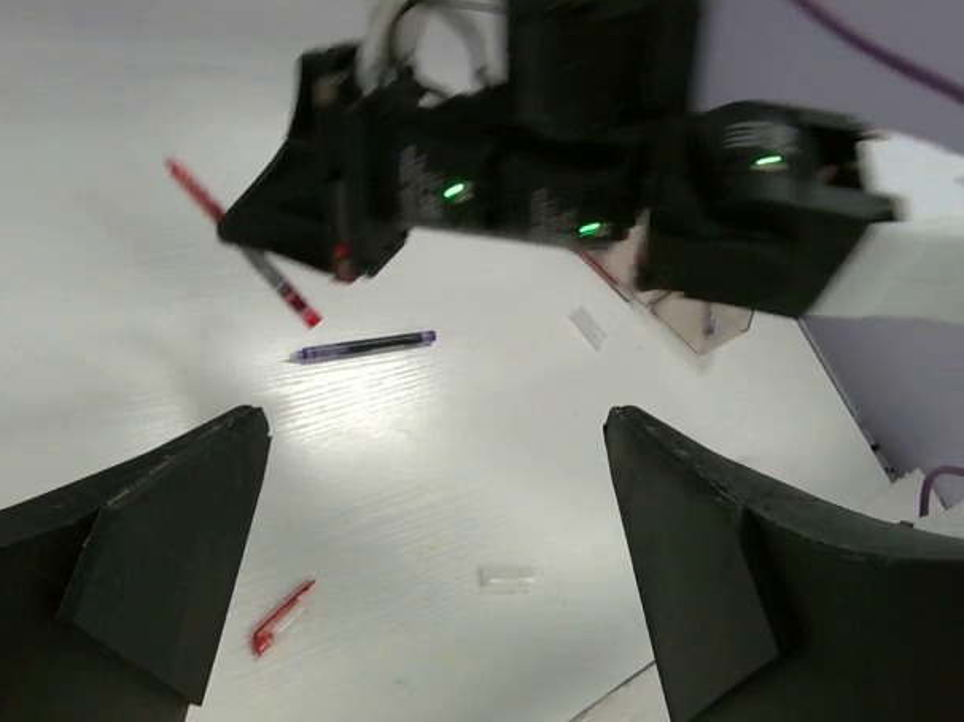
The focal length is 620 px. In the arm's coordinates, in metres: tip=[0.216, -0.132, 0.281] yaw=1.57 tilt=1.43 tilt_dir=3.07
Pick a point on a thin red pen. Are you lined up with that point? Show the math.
Thin red pen: pixel (266, 633)
Spot straight below the gripper: (243, 586)
Offset right in the picture ≈ 0.017 m
Offset up in the picture ≈ -0.025 m
Picture right, in the arm's axes = (cos(yaw), sin(yaw)) = (cos(1.57), sin(1.57)) = (0.001, 1.000)
Picture up, in the arm's axes = (-sin(yaw), cos(yaw)) = (-1.000, 0.001)
Move = offset right × picture right + offset up × picture up = 0.017 × (0.001, 1.000) + (-0.025) × (-1.000, 0.001) = (0.025, 0.017) m
Target = tip + move = (0.216, -0.132) + (0.025, 0.017) = (0.241, -0.115) m
Distance to move = √(0.025² + 0.017²) = 0.030 m
Lined up (within 0.02 m)? 0.030 ≥ 0.02, so no
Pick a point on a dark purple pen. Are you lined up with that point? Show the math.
Dark purple pen: pixel (344, 349)
Spot straight below the gripper: (243, 586)
Offset right in the picture ≈ 0.044 m
Offset up in the picture ≈ 0.169 m
Picture right, in the arm's axes = (cos(yaw), sin(yaw)) = (cos(1.57), sin(1.57)) = (0.001, 1.000)
Picture up, in the arm's axes = (-sin(yaw), cos(yaw)) = (-1.000, 0.001)
Move = offset right × picture right + offset up × picture up = 0.044 × (0.001, 1.000) + 0.169 × (-1.000, 0.001) = (-0.169, 0.044) m
Target = tip + move = (0.216, -0.132) + (-0.169, 0.044) = (0.047, -0.088) m
Distance to move = √((-0.169)² + 0.044²) = 0.175 m
Lined up (within 0.02 m)? 0.175 ≥ 0.02, so no
